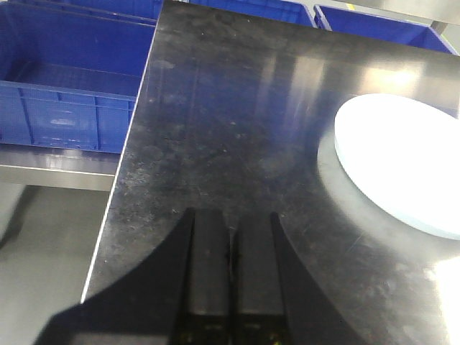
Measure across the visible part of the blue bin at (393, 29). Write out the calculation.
Real size ≈ 44.8 cm
Opposite edges: (315, 15), (442, 39)
Apparent size = sqrt((442 - 315)^2 + (39 - 15)^2) = 129 px
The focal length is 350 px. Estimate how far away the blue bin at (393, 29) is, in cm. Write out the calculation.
Distance from the camera = focal length * real size / apparent size = 350 * 44.8 / 129 = 121.6 cm
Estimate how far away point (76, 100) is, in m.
0.71
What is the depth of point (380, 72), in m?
0.49
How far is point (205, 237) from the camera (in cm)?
10.0
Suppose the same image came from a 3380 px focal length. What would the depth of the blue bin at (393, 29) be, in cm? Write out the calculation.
Distance from the camera = focal length * real size / apparent size = 3380 * 44.8 / 129 = 1173.8 cm
